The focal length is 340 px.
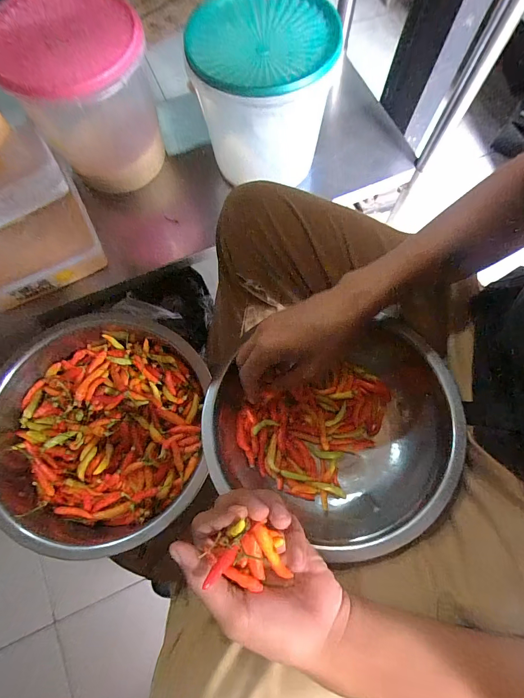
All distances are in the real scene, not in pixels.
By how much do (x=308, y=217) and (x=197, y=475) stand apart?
345 millimetres

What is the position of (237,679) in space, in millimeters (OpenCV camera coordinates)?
(-19, 261, 261)

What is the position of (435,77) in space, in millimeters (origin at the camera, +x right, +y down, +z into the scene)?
(410, -638, 825)

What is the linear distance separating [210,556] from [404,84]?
4.230 ft

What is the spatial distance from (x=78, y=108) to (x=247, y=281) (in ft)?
1.300

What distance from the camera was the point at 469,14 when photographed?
28.42 inches

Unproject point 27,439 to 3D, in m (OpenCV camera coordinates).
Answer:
(-0.295, 0.115, 0.440)

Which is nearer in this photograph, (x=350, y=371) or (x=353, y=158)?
(x=350, y=371)

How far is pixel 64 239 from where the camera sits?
0.713 metres

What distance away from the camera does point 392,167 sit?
2.556 feet

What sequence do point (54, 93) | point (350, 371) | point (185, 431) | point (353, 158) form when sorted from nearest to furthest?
point (185, 431) → point (350, 371) → point (54, 93) → point (353, 158)

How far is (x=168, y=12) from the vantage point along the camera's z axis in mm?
1568

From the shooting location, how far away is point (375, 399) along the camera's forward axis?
1.505ft

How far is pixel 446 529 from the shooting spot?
12.68 inches

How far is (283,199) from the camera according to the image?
0.433m

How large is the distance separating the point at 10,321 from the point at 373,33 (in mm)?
1718

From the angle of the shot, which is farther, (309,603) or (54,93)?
(54,93)

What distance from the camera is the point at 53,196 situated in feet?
2.221

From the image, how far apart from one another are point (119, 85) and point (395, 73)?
2.647ft

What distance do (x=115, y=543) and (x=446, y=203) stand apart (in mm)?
1625

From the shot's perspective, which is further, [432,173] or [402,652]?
[432,173]

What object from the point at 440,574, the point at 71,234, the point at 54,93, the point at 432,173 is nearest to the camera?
the point at 440,574

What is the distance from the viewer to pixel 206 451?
1.293 ft
